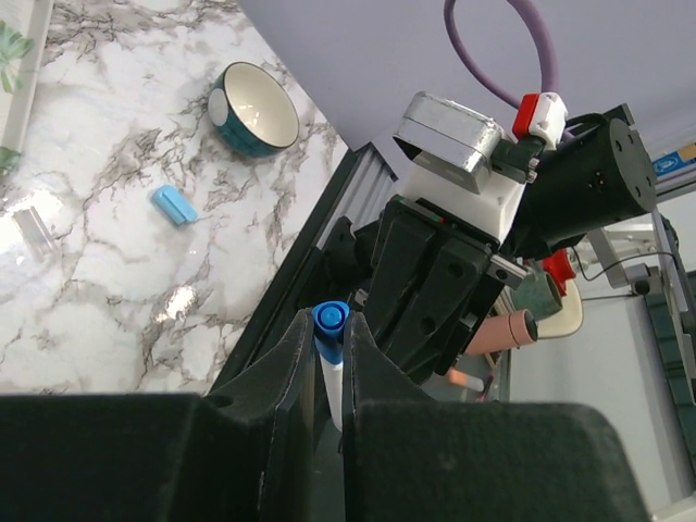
### If I'm looking through this camera, how far away is the spot at pixel (172, 277) (cm)? Format: JSON
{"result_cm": 42.4}

### Does the camera see the spot at pixel (245, 359) from a shorter distance than the spot at pixel (315, 318)? Format: JSON
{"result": false}

### i need the depth for the spot at pixel (464, 183)
Use cm. Format: JSON
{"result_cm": 19.8}

### Tell me the distance from the viewpoint to the spot at pixel (293, 90). Use cm. Format: JSON
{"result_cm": 68.4}

### Camera distance of the spot at pixel (30, 375) (cm)? Format: JSON
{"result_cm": 31.4}

### what depth is the spot at pixel (359, 325) at
Use cm. Format: JSON
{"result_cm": 12.3}

### In the actual world, the spot at pixel (30, 375) is how far from the spot at pixel (245, 359) (cm)? Format: JSON
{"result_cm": 19.4}

